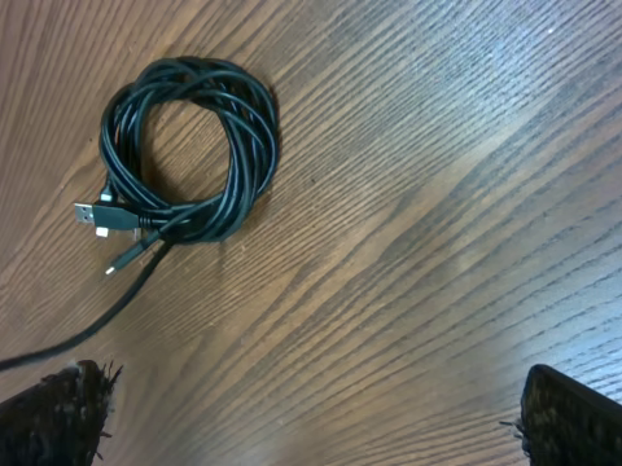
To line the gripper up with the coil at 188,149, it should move eight centimetres left and one centimetre up.
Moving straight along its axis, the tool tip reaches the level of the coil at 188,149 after nineteen centimetres.
